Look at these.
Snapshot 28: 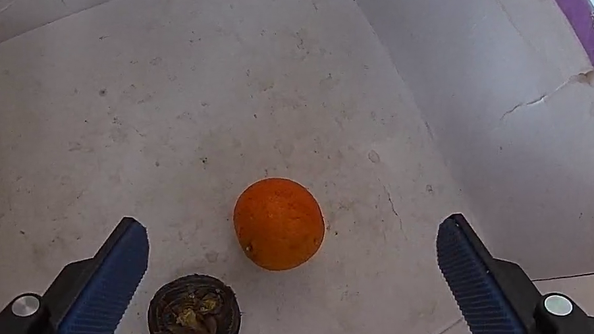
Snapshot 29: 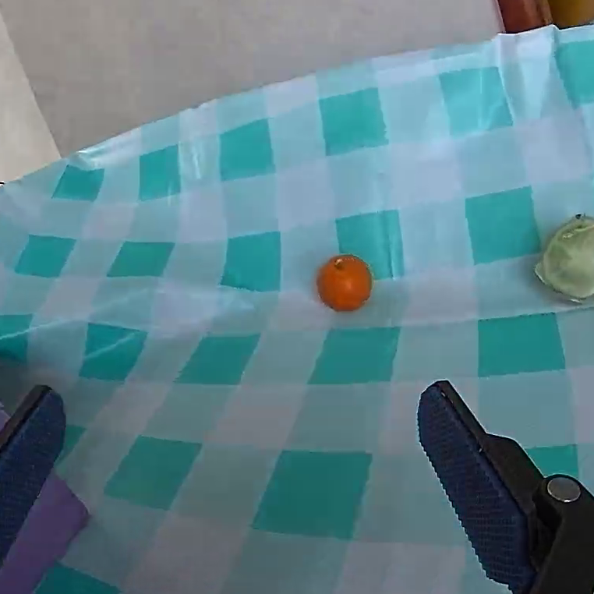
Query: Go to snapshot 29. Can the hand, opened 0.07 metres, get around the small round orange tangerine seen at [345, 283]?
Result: yes
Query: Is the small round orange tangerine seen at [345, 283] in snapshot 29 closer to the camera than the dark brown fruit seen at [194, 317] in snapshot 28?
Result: no
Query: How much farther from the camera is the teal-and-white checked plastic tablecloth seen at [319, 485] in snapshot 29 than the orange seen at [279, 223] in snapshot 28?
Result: 0.088 metres
